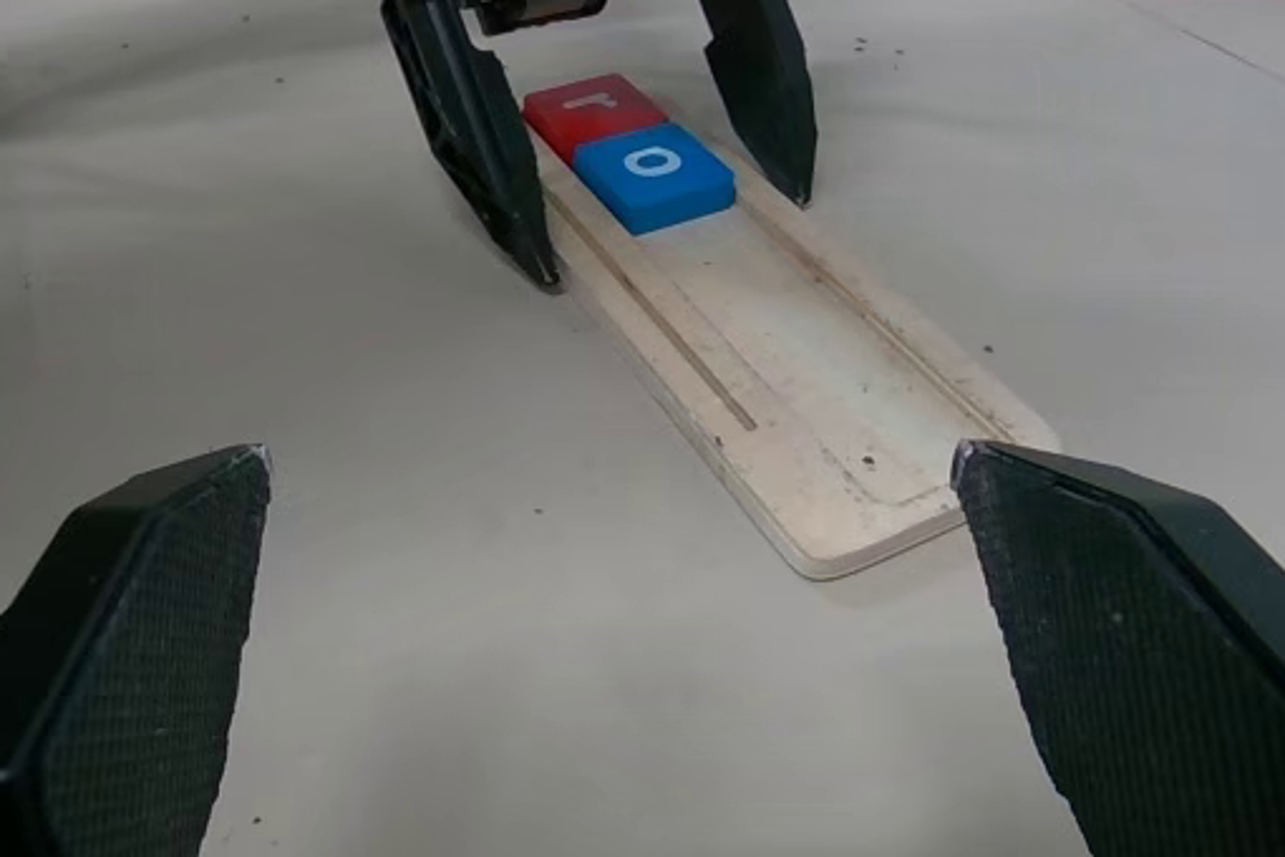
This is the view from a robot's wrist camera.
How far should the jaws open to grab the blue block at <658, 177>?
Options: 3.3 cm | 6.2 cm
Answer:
3.3 cm
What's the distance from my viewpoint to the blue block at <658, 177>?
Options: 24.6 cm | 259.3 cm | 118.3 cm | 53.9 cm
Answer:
24.6 cm
